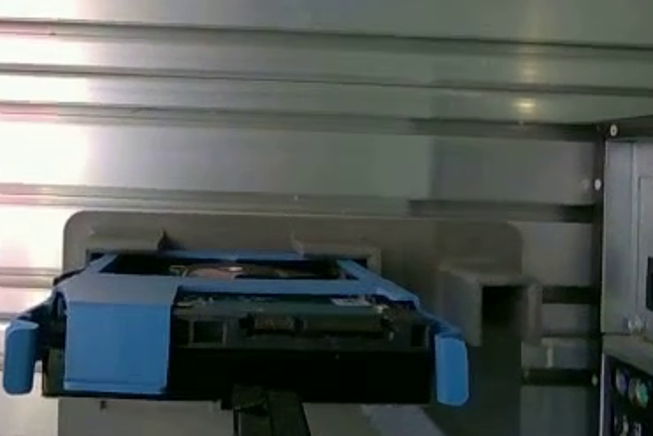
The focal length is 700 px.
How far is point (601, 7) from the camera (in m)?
0.341
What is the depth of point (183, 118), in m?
0.337
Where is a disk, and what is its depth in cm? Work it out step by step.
Pixel: (237, 329)
Opposite edges: (14, 319), (462, 337)
Span in the image = √((462 − 14)² + (337 − 319)²) = 448 px
Physical span ≈ 11.3 cm
Depth = focal length × physical span ÷ span in the image = 700 × 11.3 ÷ 448 = 17.7 cm
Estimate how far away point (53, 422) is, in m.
0.327
